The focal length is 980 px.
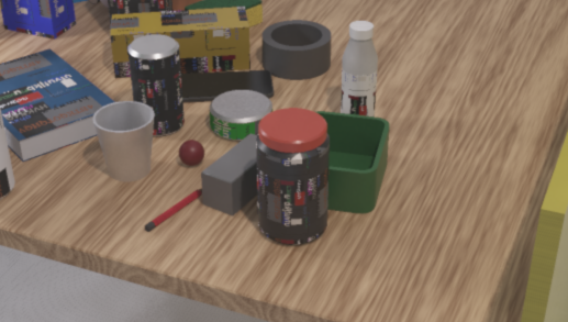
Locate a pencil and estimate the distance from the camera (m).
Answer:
(173,210), 1.160 m

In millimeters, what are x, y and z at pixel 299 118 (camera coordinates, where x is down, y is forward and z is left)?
(-47, 1079, -17)

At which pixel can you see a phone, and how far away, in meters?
(223, 84), 1.419 meters

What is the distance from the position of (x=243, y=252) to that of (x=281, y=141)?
14.6 centimetres

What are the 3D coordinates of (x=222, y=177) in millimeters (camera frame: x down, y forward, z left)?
(19, 1145, 72)

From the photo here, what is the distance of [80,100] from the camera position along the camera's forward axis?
1.33 meters

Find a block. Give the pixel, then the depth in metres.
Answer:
(232, 178), 1.143 metres

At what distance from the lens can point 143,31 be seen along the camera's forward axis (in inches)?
56.02

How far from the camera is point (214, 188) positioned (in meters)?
1.16

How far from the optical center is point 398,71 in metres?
1.46

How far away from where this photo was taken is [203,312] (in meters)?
2.00

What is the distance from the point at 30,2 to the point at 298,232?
0.69m

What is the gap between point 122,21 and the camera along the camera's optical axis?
1451mm

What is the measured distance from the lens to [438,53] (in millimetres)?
1513

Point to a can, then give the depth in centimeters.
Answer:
(158, 80), 126.5 centimeters

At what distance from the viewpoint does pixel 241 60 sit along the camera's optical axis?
146.3 centimetres
